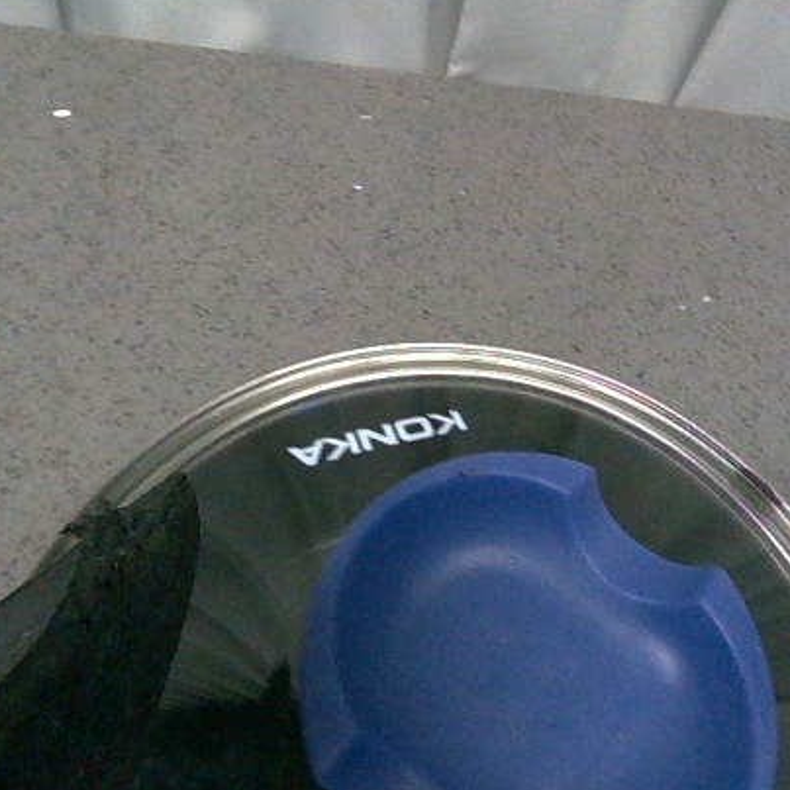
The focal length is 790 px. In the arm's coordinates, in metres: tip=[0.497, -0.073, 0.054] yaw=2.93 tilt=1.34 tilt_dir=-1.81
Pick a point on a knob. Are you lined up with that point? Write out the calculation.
Knob: at (536, 655)
Spot straight below the gripper: (520, 520)
Gap right in the image ≈ 0.002 m
Gap up in the image ≈ -0.015 m
Image right, in the arm's axes = (cos(yaw), sin(yaw)) = (cos(2.93), sin(2.93)) = (-0.978, 0.210)
Image up, in the arm's axes = (-sin(yaw), cos(yaw)) = (-0.210, -0.978)
Move = gap right × image right + gap up × image up = 0.002 × (-0.978, 0.210) + (-0.015) × (-0.210, -0.978) = (0.001, 0.015) m
New position = tip + move = (0.497, -0.073) + (0.001, 0.015) = (0.498, -0.058) m
Length of the move = √(0.001² + 0.015²) = 0.015 m
Lined up (within 0.02 m)? 0.015 < 0.02, so yes
